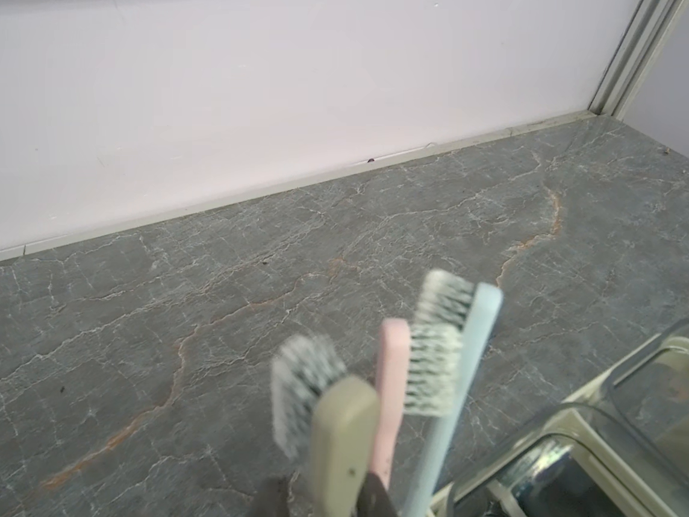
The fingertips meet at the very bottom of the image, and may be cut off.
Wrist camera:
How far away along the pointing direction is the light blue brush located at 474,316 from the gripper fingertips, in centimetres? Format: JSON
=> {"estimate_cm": 1.0}
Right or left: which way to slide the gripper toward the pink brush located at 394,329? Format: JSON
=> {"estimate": "right"}
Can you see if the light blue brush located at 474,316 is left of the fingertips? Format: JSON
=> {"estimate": false}
